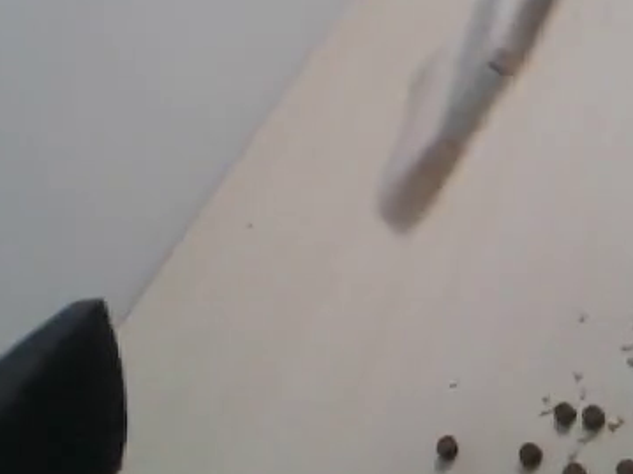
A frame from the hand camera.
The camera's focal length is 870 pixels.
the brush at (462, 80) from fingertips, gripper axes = right: 4.6 cm, down: 8.7 cm, forward: 39.4 cm
